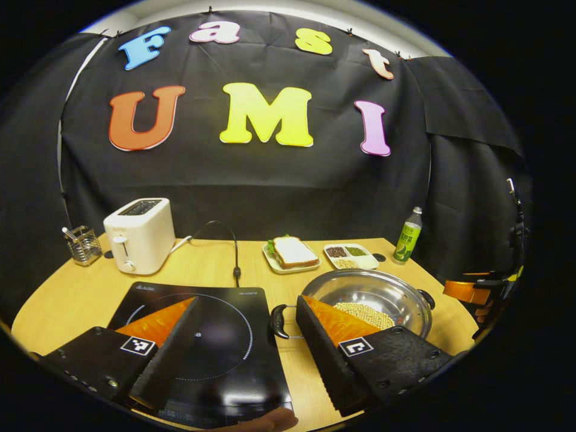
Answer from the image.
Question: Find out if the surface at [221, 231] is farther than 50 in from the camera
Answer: No.

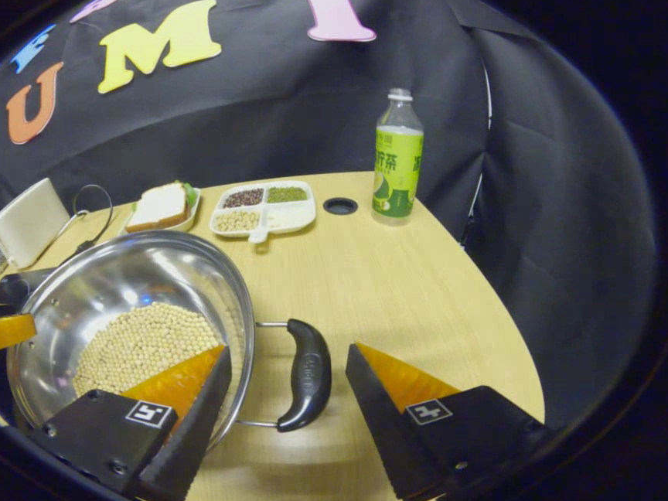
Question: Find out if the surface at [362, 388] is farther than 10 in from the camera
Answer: No.

